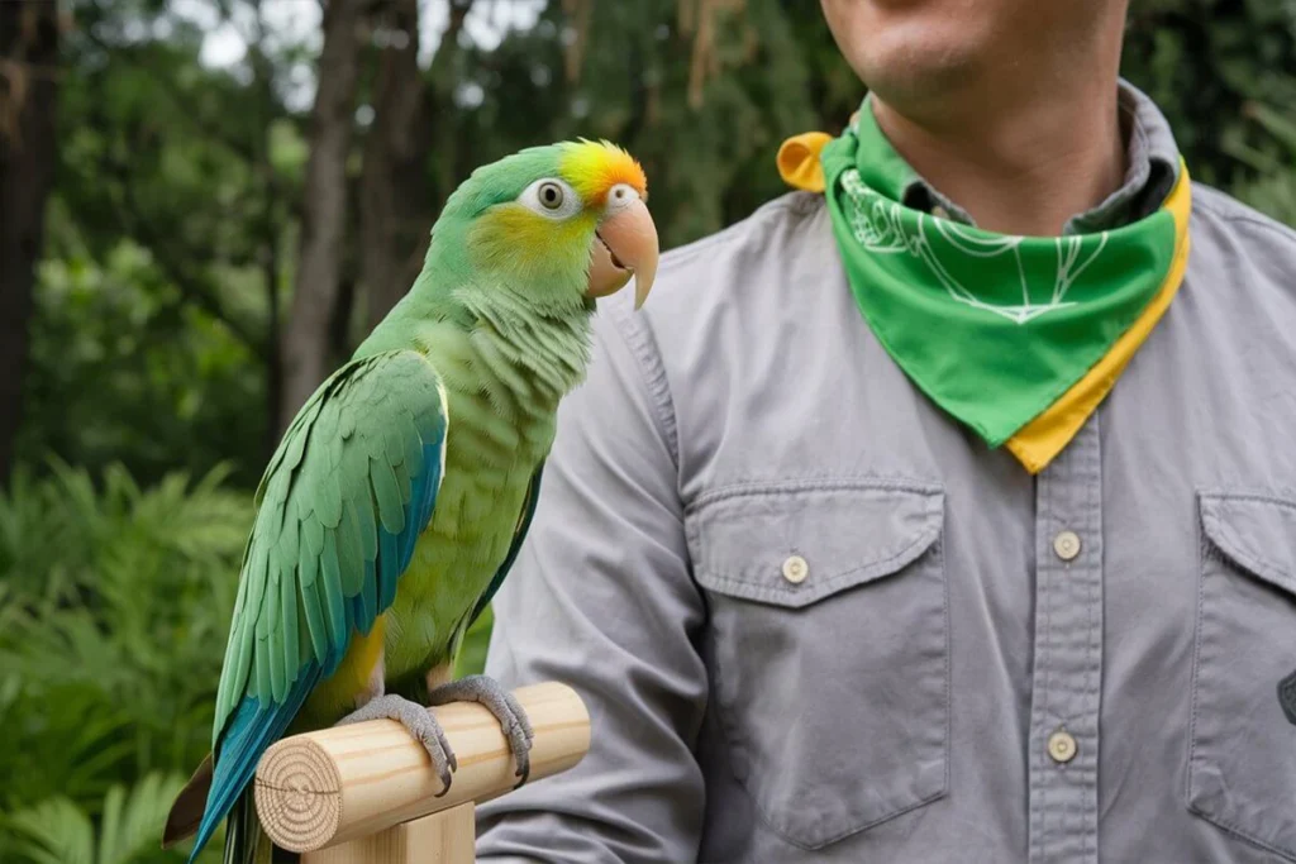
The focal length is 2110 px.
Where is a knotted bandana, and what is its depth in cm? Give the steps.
Location: (992, 291)
Endpoints: (778, 167), (1125, 362)
Apparent size = sqrt((1125 - 778)^2 + (362 - 167)^2) = 398 px
Physical size: about 20.4 cm
Distance = focal length * physical size / apparent size = 2110 * 20.4 / 398 = 108.2 cm
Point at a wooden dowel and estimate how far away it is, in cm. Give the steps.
Location: (401, 768)
Endpoints: (257, 807), (589, 721)
Apparent size = sqrt((589 - 257)^2 + (807 - 721)^2) = 343 px
Physical size: about 13.0 cm
Distance = focal length * physical size / apparent size = 2110 * 13.0 / 343 = 80.0 cm
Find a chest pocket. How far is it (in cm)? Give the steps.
Location: (828, 649)
Endpoints: (808, 483), (852, 833)
Apparent size = sqrt((852 - 808)^2 + (833 - 483)^2) = 353 px
Physical size: about 17.3 cm
Distance = focal length * physical size / apparent size = 2110 * 17.3 / 353 = 103.4 cm
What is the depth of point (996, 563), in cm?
104.8
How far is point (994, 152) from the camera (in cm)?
113.1
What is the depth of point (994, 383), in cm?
106.8
